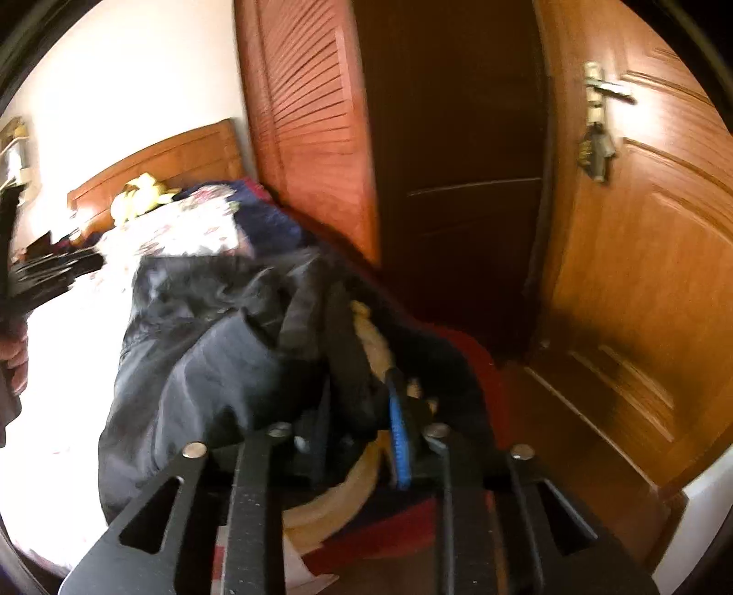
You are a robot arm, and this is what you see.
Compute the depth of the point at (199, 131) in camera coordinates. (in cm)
137.7 cm.
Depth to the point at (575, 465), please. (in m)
0.621 m.
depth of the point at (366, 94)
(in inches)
12.7 in.
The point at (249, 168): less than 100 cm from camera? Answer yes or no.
No.
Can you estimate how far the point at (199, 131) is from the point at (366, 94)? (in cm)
174.1 cm.
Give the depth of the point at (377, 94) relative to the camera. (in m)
0.330 m.
